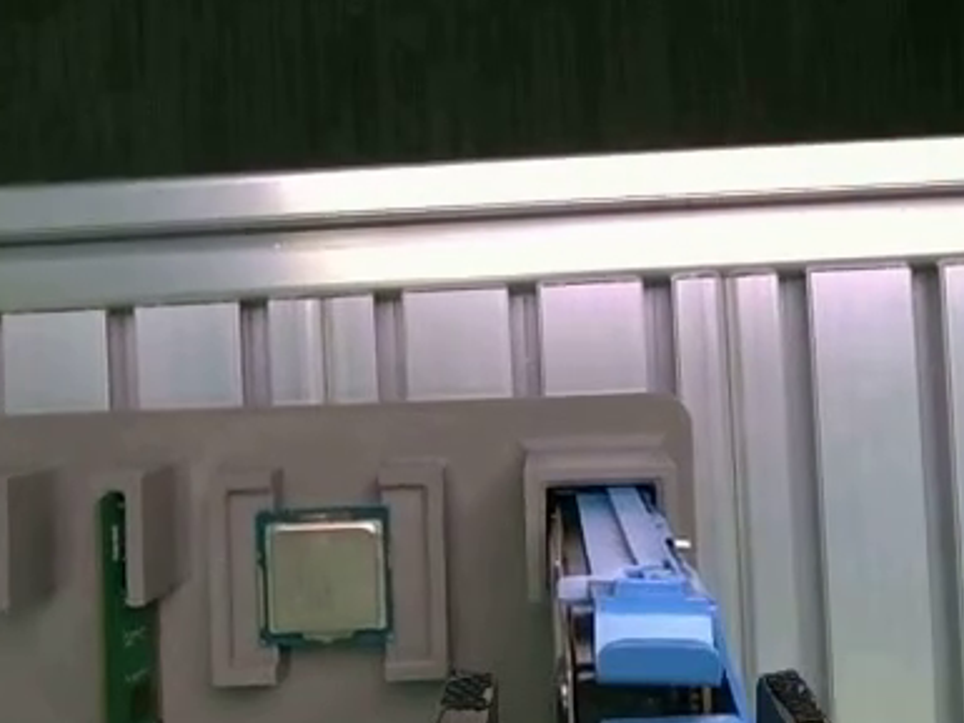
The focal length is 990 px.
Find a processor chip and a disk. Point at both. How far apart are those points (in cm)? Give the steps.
Processor chip: pixel (321, 581), depth ≈ 26.9 cm
Disk: pixel (654, 639), depth ≈ 13.6 cm
Difference in the image plane ≈ 8.5 cm
Depth difference = 26.9 - 13.6 = 13.3 cm
Total distance = √(difference in the image plane² + depth difference²) = √(8.5² + 13.3²) = 15.8 cm
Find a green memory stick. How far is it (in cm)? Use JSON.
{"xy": [131, 656], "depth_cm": 26.5}
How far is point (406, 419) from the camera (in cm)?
28.2
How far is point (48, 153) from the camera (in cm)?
110.2
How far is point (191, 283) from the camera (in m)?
0.291
